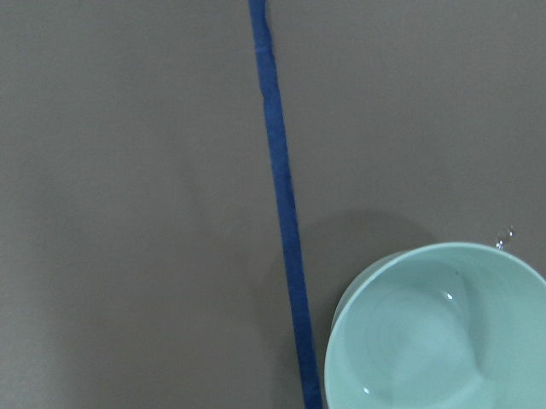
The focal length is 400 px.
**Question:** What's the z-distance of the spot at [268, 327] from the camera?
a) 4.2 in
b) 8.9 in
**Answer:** b

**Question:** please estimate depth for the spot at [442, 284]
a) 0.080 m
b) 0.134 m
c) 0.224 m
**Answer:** c

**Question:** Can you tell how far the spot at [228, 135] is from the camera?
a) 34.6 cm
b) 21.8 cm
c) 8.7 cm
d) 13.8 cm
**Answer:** b

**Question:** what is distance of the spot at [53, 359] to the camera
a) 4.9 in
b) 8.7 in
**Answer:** b

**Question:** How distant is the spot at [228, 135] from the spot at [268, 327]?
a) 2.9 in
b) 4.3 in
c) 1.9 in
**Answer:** b

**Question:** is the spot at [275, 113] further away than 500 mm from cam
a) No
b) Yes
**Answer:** a

